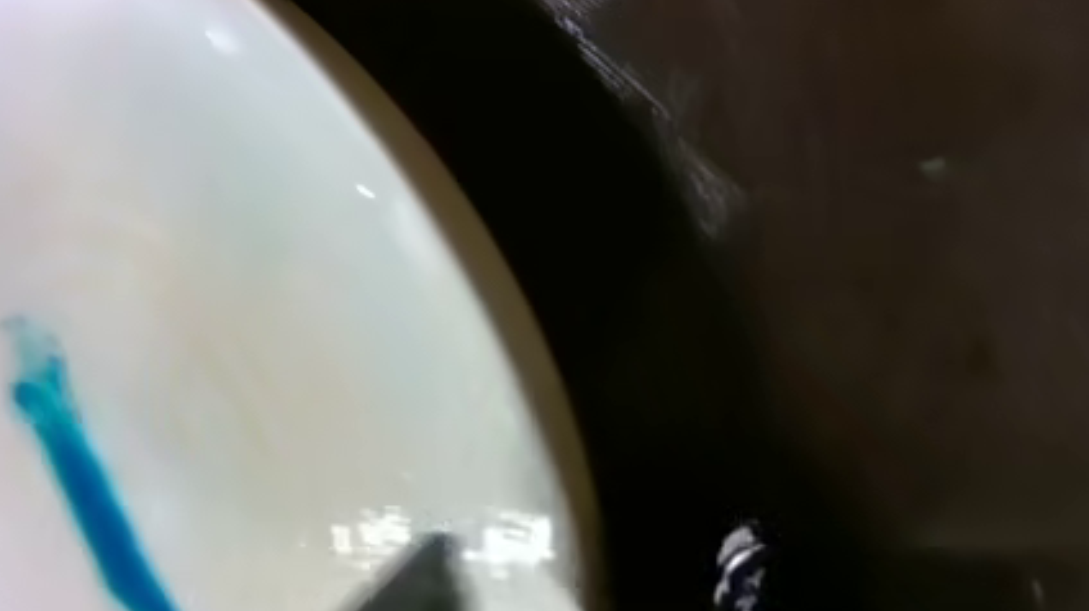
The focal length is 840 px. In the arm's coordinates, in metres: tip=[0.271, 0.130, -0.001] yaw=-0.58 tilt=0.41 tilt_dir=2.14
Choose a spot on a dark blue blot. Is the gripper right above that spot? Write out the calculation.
Dark blue blot: pixel (42, 396)
Where the gripper would land: (635, 530)
Gap right in the image ≈ -0.107 m
Gap up in the image ≈ 0.001 m
Image right, in the arm's axes = (cos(yaw), sin(yaw)) = (cos(-0.58), sin(-0.58)) = (0.836, -0.548)
Image up, in the arm's axes = (-sin(yaw), cos(yaw)) = (0.548, 0.836)
Move = gap right × image right + gap up × image up = -0.107 × (0.836, -0.548) + 0.001 × (0.548, 0.836) = (-0.089, 0.059) m
New position = tip + move = (0.271, 0.130) + (-0.089, 0.059) = (0.182, 0.189) m
Distance to move = √((-0.089)² + 0.059²) = 0.107 m
Lined up (within 0.02 m)? 0.107 ≥ 0.02, so no
